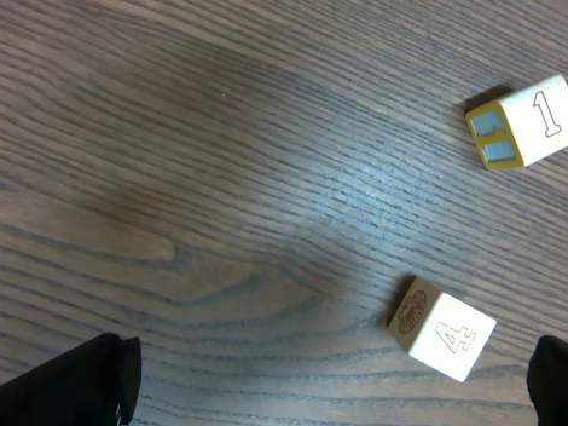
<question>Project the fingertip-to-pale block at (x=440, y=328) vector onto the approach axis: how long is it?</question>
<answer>2.2 inches more.</answer>
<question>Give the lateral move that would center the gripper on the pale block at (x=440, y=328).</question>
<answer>2.0 inches right, roughly.</answer>
